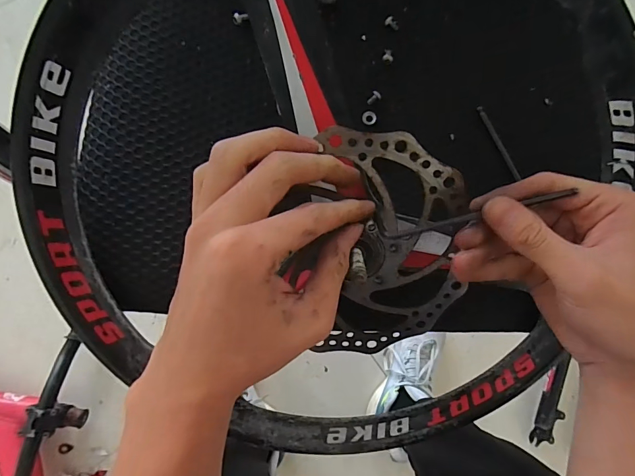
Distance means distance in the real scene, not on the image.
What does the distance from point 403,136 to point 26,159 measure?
0.22 meters

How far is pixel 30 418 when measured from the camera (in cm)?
62.1

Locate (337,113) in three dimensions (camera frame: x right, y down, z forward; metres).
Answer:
(0.013, -0.077, 0.242)

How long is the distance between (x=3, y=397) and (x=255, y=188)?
2.423 ft

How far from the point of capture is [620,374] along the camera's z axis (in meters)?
0.20

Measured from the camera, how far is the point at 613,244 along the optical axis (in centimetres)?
18.8

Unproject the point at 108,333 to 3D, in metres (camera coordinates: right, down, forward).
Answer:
(-0.153, 0.071, 0.304)

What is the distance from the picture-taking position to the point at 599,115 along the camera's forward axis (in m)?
0.24

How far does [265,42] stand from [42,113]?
13.6cm

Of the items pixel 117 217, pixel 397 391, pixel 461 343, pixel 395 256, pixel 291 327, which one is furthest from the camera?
pixel 461 343

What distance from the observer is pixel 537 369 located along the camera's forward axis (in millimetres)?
314

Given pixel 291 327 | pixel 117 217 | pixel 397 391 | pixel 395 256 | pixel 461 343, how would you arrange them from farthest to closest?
pixel 461 343 > pixel 397 391 > pixel 117 217 > pixel 395 256 > pixel 291 327

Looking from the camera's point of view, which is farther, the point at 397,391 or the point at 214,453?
the point at 397,391

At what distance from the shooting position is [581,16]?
21.5 centimetres

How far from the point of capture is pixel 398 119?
0.34 m

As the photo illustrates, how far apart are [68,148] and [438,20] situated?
0.31 meters

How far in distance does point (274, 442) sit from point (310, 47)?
1.023ft

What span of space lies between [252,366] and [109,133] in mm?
230

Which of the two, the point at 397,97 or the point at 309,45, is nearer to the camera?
the point at 309,45

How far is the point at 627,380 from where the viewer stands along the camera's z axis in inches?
7.66

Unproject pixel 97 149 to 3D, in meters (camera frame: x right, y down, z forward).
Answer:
(-0.167, -0.067, 0.314)

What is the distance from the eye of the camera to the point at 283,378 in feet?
2.41

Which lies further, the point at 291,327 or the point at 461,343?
the point at 461,343
